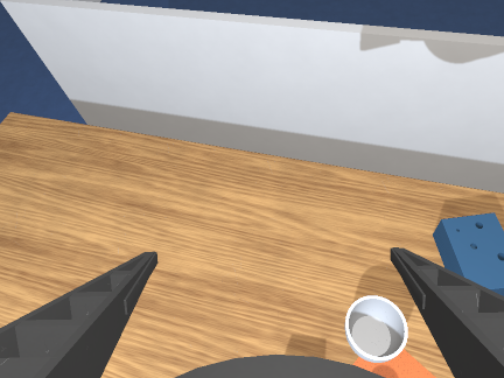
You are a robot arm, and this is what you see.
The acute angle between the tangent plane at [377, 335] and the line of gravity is 90°.
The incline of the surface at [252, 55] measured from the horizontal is 90°.
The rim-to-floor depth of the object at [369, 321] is 4.6 cm.
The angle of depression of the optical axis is 58°.
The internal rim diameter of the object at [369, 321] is 5.9 cm.
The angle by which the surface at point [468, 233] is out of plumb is 90°.
